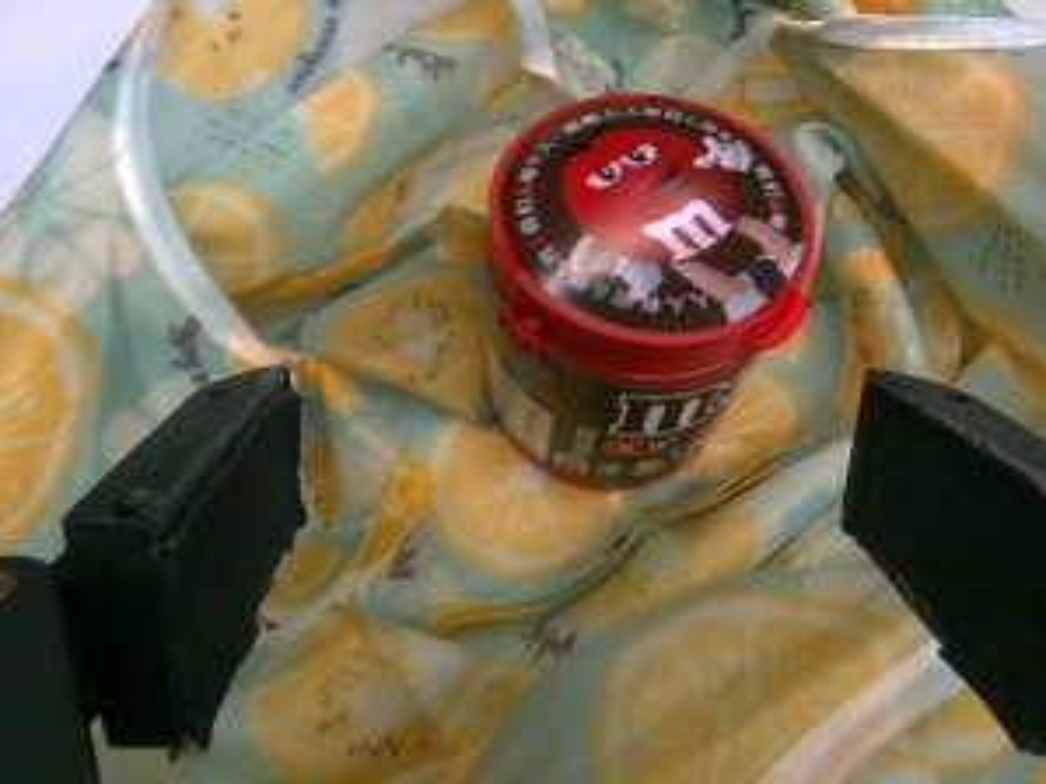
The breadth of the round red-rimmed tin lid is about 62 millimetres.
